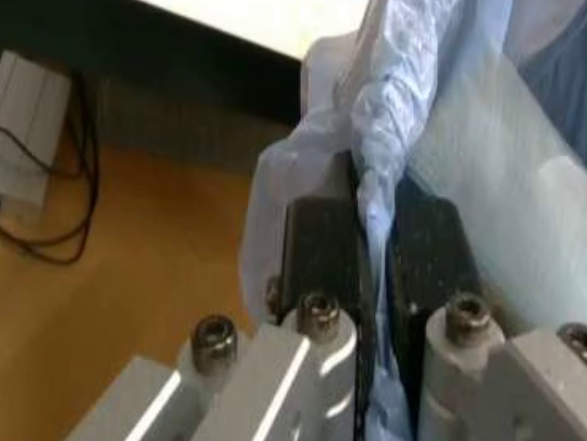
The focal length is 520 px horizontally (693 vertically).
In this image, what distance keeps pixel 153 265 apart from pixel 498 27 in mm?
882

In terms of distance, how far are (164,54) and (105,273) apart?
2.469 ft

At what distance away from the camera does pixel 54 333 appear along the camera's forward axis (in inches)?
32.77

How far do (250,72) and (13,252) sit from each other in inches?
29.91

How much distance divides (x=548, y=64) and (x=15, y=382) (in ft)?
2.644

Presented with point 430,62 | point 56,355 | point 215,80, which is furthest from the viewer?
point 56,355

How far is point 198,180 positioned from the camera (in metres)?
1.103

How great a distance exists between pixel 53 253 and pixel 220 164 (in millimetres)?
381

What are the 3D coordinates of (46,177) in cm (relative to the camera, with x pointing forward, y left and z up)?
(90.7, 42.5, 5.7)

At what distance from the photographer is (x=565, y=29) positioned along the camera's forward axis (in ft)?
0.584

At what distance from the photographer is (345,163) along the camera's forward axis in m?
0.124

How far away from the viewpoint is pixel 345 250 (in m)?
0.106

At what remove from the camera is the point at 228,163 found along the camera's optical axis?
1157mm

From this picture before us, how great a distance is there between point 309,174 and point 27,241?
86.4 centimetres

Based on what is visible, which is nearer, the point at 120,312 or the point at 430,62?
the point at 430,62

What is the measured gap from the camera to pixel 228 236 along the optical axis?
1073mm

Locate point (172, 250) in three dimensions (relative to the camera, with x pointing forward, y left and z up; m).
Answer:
(1.000, 0.229, -0.042)

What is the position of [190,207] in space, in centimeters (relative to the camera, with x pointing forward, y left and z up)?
(106.4, 20.9, 2.1)

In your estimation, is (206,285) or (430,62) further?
(206,285)

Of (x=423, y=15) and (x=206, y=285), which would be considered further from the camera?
(x=206, y=285)

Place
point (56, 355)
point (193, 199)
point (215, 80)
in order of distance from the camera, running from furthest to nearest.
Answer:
point (193, 199)
point (56, 355)
point (215, 80)

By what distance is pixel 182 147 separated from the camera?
3.587ft

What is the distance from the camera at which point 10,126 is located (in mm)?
912
